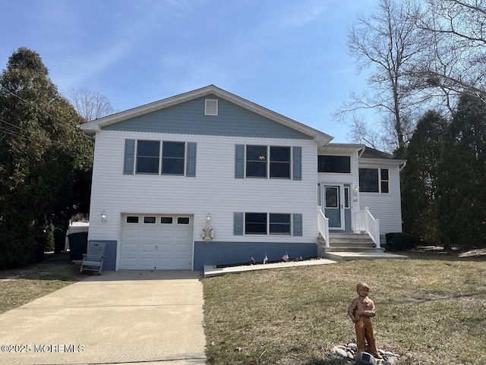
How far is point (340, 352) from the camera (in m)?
4.322
